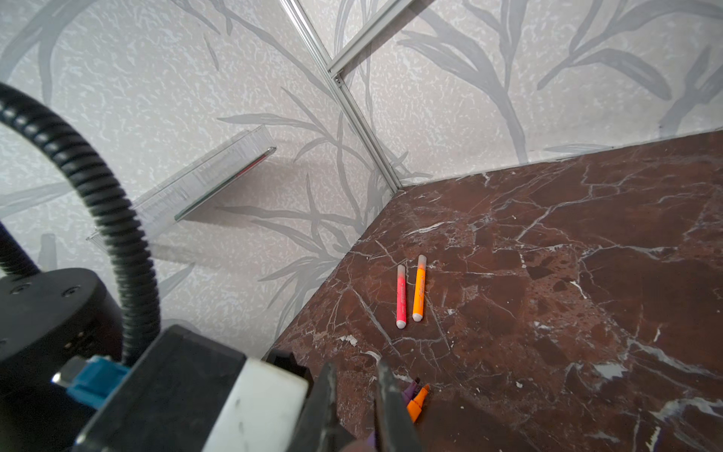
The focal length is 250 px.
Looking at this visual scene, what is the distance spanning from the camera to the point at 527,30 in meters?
0.434

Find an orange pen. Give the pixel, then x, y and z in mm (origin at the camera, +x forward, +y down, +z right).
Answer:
[418, 289], at (437, 99, 115)

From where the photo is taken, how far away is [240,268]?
626 millimetres

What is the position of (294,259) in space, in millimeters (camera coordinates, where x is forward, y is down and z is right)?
(702, 82, -158)

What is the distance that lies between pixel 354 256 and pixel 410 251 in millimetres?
181

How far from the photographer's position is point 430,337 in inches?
14.66

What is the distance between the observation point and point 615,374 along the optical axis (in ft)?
0.765

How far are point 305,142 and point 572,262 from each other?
630 millimetres

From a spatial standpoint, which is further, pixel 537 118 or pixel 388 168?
pixel 388 168

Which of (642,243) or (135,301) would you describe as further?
(642,243)

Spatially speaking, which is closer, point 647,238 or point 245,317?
point 647,238

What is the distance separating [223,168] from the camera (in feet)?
1.707

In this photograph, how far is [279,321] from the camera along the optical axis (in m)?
0.681

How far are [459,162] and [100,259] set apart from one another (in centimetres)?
82.4

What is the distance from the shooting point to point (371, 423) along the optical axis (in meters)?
0.065

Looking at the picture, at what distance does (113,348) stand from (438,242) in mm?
495

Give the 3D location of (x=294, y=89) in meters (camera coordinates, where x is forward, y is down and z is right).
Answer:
(0.698, -0.355, -0.159)

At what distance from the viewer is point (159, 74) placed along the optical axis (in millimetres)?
535
